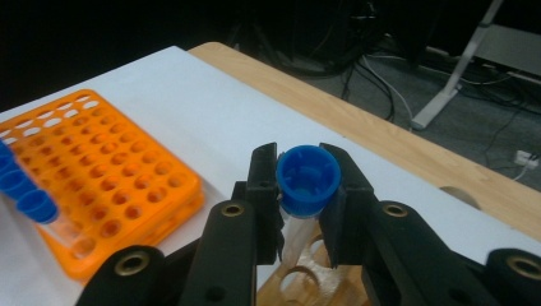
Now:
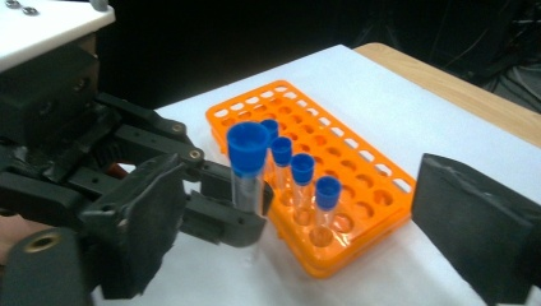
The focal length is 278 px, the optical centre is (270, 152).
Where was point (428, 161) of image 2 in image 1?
on the gripper
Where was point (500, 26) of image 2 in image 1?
[342, 21]
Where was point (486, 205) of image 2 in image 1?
on the gripper
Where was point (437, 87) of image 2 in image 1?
[258, 80]
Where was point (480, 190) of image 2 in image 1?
on the gripper
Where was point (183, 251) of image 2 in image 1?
out of view
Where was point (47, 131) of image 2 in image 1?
out of view
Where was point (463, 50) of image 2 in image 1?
[320, 43]
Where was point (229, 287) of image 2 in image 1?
out of view
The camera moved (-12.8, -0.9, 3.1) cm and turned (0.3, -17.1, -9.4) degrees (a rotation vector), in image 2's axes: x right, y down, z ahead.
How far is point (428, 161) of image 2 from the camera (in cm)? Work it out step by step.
In image 1: it moves with the camera, so can't triangulate
Depth by eye: about 8.3 cm
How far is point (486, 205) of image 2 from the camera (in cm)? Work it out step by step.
In image 1: it moves with the camera, so can't triangulate
Depth by eye: about 6.4 cm
